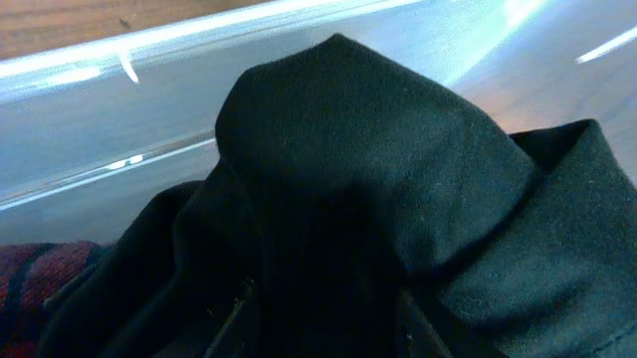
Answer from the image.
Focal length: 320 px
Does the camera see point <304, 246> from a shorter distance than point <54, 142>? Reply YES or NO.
YES.
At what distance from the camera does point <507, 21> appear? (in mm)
252 millimeters.
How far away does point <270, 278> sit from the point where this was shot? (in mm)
86 millimeters.
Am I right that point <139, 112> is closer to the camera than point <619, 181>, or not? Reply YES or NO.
NO.
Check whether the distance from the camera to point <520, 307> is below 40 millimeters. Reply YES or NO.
NO.
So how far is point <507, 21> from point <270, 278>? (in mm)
275 millimeters.
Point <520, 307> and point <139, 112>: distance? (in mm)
197 millimeters.
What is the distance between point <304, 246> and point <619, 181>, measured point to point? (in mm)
93 millimeters.
